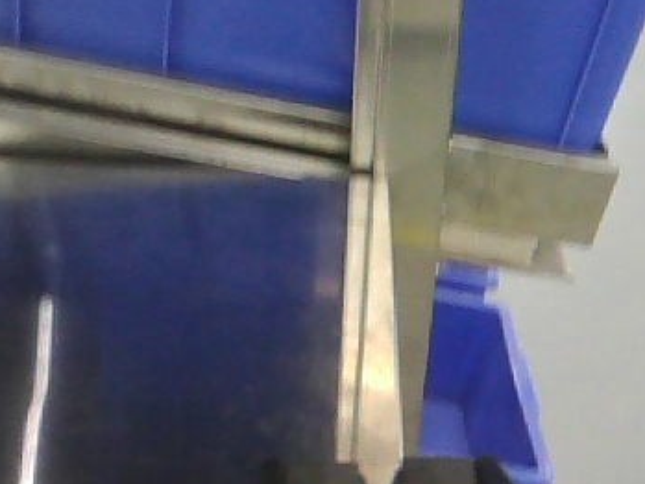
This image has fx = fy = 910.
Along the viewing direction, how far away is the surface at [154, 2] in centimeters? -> Approximately 63 centimetres.
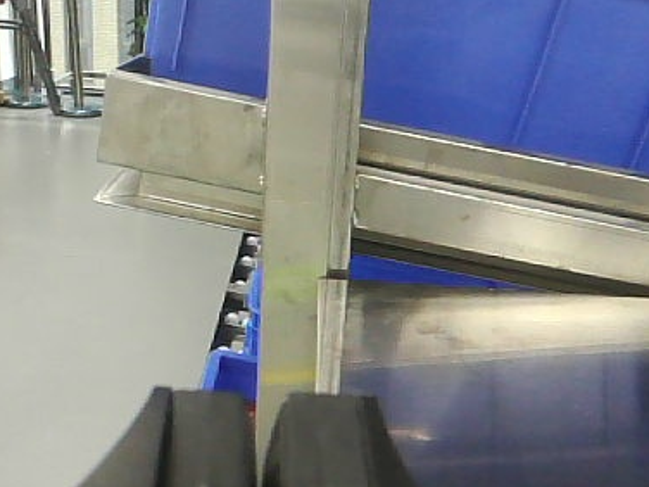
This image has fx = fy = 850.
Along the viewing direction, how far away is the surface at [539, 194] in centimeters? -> Approximately 65 centimetres.
